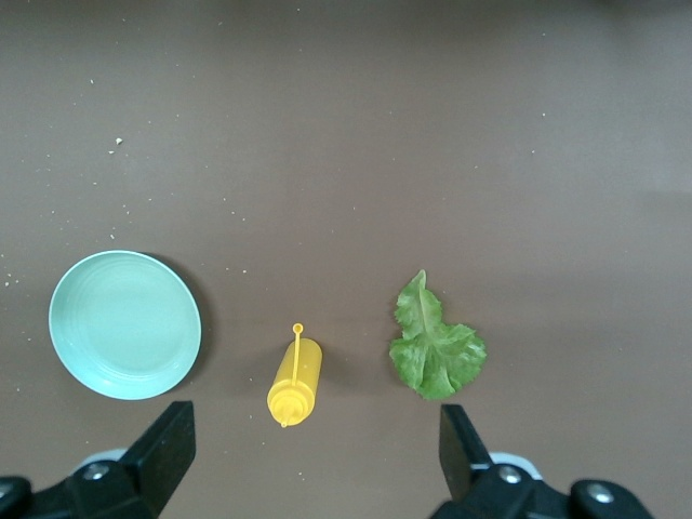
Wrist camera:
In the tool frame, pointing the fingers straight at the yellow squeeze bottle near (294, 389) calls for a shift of 4.0 centimetres left and 9.5 centimetres down.
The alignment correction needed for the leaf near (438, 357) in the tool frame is 13.1 centimetres right and 11.0 centimetres down.
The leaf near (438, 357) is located 41.0 centimetres from the end effector's fingertips.
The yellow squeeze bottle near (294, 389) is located 26.0 centimetres from the end effector's fingertips.
